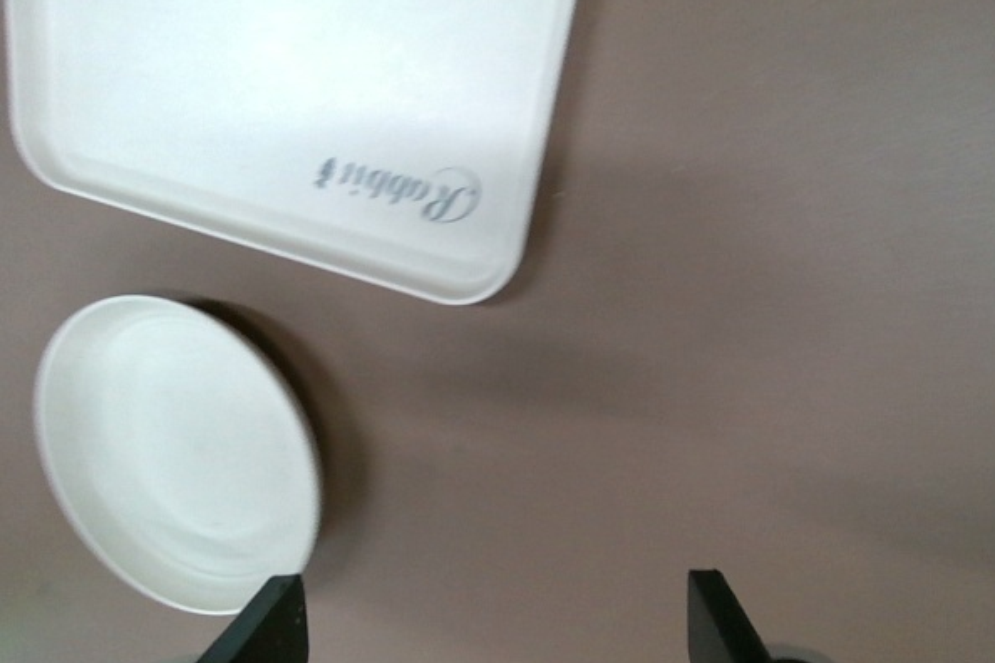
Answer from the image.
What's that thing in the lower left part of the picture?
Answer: It's a round white dish, like a shallow bowl or plate.
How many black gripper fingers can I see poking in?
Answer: Two gripper fingers.
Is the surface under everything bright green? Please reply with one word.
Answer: Brown.
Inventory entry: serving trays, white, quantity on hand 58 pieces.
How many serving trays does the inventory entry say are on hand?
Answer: The entry lists 58 pieces on hand.
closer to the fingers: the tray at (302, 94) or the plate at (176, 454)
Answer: The closer one is the tray.
